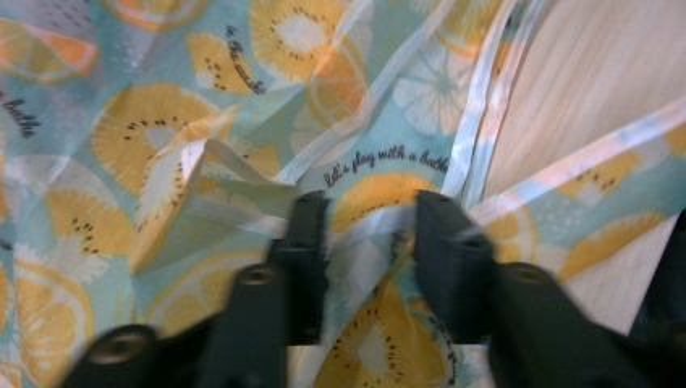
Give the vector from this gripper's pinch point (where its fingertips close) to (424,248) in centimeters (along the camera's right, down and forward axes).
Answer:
(1.2, 0.7, -2.1)

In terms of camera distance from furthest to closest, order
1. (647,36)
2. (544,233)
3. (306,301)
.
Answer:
(647,36) → (544,233) → (306,301)

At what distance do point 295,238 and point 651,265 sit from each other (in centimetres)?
12.4

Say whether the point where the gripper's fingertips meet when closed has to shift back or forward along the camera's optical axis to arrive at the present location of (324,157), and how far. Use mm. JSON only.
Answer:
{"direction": "forward", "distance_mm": 31}

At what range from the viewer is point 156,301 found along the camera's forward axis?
0.339 ft

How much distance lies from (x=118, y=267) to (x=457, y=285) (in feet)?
0.42

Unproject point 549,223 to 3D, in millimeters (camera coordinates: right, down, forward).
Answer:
(69, 10, 117)

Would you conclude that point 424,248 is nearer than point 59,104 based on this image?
Yes

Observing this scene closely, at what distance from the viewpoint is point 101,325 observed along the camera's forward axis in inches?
4.53

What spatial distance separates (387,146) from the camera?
14.2 centimetres

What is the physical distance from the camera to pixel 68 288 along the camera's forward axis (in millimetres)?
134

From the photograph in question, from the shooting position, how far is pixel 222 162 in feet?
0.36

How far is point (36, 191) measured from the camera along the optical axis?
0.445 ft

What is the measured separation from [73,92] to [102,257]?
65 mm

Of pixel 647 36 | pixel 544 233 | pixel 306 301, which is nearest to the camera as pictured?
pixel 306 301

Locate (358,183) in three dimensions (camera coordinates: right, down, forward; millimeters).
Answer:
(6, -4, 142)

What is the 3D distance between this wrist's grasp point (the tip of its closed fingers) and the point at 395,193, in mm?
28

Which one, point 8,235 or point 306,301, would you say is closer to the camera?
point 306,301

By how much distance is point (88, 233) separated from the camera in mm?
137

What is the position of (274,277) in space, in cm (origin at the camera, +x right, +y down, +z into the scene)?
(-1.4, 1.7, 7.1)

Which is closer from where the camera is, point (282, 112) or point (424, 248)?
point (424, 248)

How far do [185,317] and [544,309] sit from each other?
95 millimetres

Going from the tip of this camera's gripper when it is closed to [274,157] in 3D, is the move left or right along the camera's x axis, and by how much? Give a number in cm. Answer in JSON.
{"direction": "left", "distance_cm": 3.7}

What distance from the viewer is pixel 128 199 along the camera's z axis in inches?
5.40

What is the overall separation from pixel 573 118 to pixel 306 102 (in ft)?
0.34

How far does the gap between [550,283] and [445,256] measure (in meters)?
0.02

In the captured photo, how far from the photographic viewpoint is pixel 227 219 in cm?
11.3
